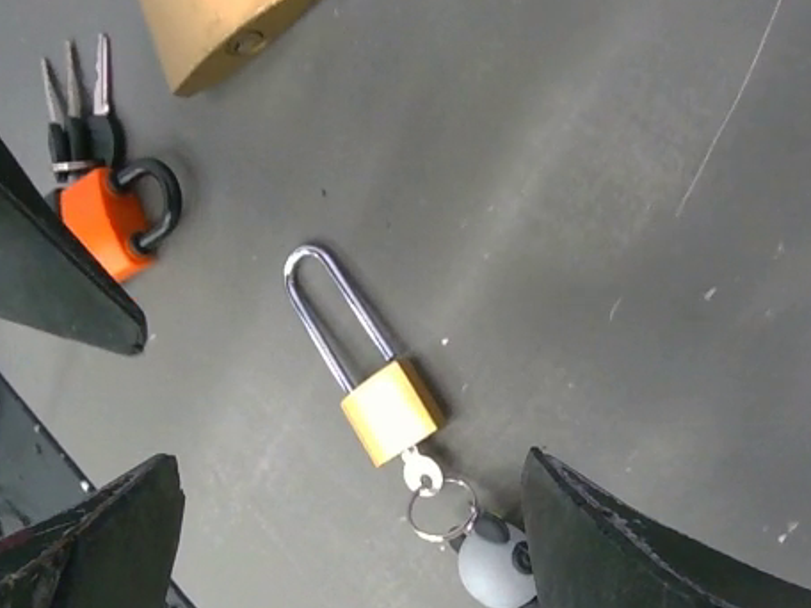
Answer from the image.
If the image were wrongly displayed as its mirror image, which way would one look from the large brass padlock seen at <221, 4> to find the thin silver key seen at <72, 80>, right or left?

right

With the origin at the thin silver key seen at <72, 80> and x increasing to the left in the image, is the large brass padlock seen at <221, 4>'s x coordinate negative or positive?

negative

